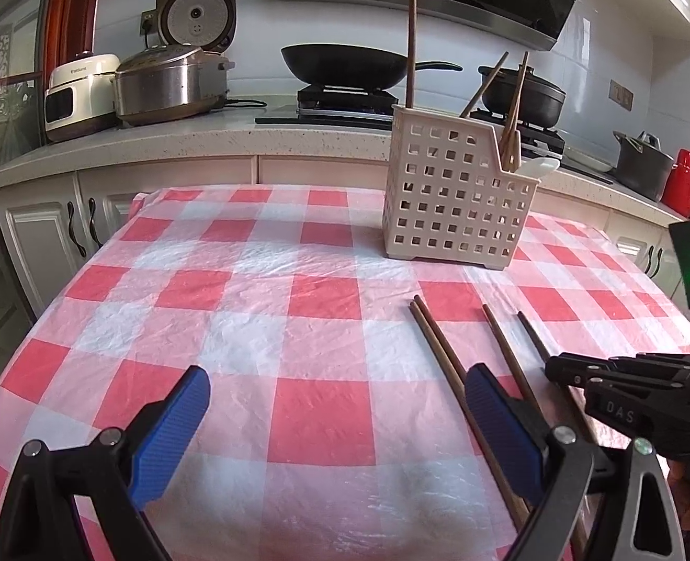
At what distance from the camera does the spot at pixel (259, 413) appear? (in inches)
6.6in.
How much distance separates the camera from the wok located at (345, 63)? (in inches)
21.1in.
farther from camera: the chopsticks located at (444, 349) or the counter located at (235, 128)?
The counter.
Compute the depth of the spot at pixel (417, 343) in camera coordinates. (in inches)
8.8in.
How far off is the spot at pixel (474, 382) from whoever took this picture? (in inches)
4.4in.
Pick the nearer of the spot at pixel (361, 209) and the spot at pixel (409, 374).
The spot at pixel (409, 374).
